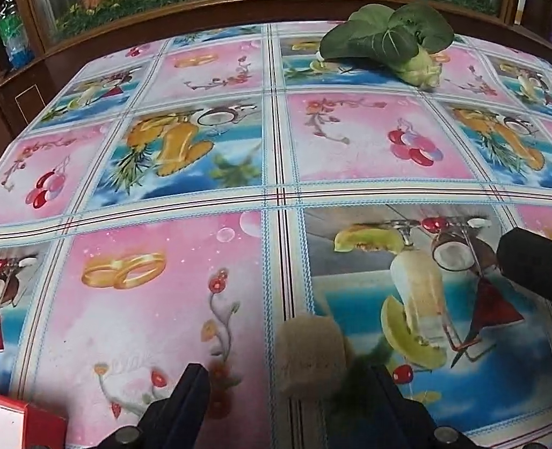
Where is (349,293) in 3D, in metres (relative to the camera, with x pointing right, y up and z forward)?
(0.033, -0.031, 0.146)

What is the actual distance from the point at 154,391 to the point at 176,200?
4.43 inches

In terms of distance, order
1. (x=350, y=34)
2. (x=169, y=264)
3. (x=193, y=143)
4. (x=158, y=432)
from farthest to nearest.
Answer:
(x=350, y=34)
(x=193, y=143)
(x=169, y=264)
(x=158, y=432)

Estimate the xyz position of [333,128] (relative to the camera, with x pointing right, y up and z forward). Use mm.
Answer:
(42, 72, 238)

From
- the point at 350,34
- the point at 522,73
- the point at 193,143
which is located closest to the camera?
the point at 193,143

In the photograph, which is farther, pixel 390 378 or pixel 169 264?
pixel 169 264

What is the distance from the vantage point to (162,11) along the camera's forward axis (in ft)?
2.905

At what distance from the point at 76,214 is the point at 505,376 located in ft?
0.871

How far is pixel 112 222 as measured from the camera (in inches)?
7.41

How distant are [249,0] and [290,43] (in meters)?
0.748

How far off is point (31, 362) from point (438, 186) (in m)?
0.258

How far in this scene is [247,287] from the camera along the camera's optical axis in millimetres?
151

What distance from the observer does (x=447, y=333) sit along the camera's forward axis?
0.128m

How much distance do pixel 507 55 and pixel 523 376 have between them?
1.579 ft

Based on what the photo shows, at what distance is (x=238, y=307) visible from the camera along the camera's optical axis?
14.5 centimetres

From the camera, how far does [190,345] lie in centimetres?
13.3

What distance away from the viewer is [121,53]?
0.416m

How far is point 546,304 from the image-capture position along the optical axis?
0.431 ft

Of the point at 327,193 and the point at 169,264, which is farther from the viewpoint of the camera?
the point at 327,193

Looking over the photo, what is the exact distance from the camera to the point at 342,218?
0.176 m

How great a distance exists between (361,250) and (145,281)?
0.360 ft

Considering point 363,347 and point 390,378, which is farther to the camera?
point 363,347

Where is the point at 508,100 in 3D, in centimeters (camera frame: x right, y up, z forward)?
(26.6, 16.0, 30.0)
